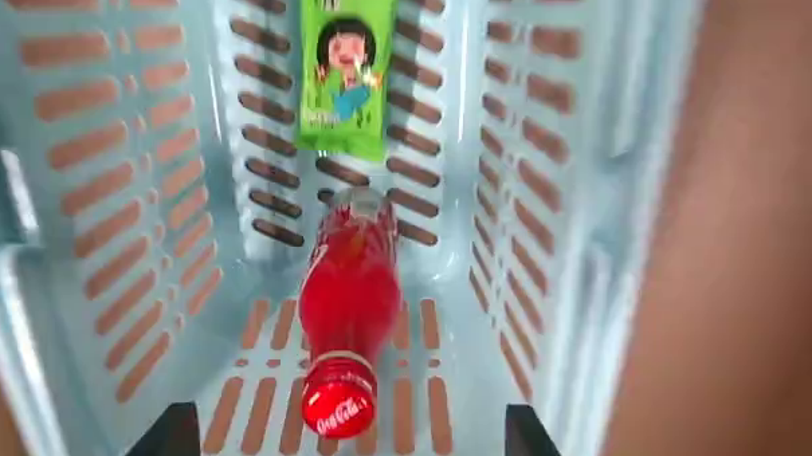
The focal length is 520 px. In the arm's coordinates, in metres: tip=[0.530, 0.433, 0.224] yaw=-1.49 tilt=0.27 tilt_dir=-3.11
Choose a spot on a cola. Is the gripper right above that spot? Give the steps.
Cola: pixel (345, 307)
Going straight down, the gripper lands at: (372, 238)
Error right in the picture ≈ -0.011 m
Error up in the picture ≈ -0.012 m
Picture right, in the arm's axes = (cos(yaw), sin(yaw)) = (cos(-1.49), sin(-1.49)) = (0.081, -0.997)
Picture up, in the arm's axes = (-sin(yaw), cos(yaw)) = (0.997, 0.081)
Move = error right × picture right + error up × picture up = -0.011 × (0.081, -0.997) + (-0.012) × (0.997, 0.081) = (-0.013, 0.010) m
Goal = tip + move = (0.530, 0.433) + (-0.013, 0.010) = (0.517, 0.443) m
Length of the move = √((-0.013)² + 0.010²) = 0.016 m
Lined up (within 0.02 m)? 0.016 < 0.02, so yes
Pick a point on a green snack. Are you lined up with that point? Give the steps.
Green snack: pixel (345, 38)
Going straight down, the gripper lands at: (372, 238)
Error right in the picture ≈ -0.014 m
Error up in the picture ≈ 0.098 m
Picture right, in the arm's axes = (cos(yaw), sin(yaw)) = (cos(-1.49), sin(-1.49)) = (0.081, -0.997)
Picture up, in the arm's axes = (-sin(yaw), cos(yaw)) = (0.997, 0.081)
Move = error right × picture right + error up × picture up = -0.014 × (0.081, -0.997) + 0.098 × (0.997, 0.081) = (0.097, 0.022) m
Goal = tip + move = (0.530, 0.433) + (0.097, 0.022) = (0.627, 0.455) m
Length of the move = √(0.097² + 0.022²) = 0.099 m
Lined up (within 0.02 m)? 0.099 ≥ 0.02, so no
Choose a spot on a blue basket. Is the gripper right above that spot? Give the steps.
Blue basket: pixel (75, 171)
Going straight down, the gripper lands at: (372, 238)
Error right in the picture ≈ -0.117 m
Error up in the picture ≈ 0.053 m
Picture right, in the arm's axes = (cos(yaw), sin(yaw)) = (cos(-1.49), sin(-1.49)) = (0.081, -0.997)
Picture up, in the arm's axes = (-sin(yaw), cos(yaw)) = (0.997, 0.081)
Move = error right × picture right + error up × picture up = -0.117 × (0.081, -0.997) + 0.053 × (0.997, 0.081) = (0.043, 0.121) m
Goal = tip + move = (0.530, 0.433) + (0.043, 0.121) = (0.573, 0.554) m
Length of the move = √(0.043² + 0.121²) = 0.128 m
Lined up (within 0.02 m)? 0.128 ≥ 0.02, so no
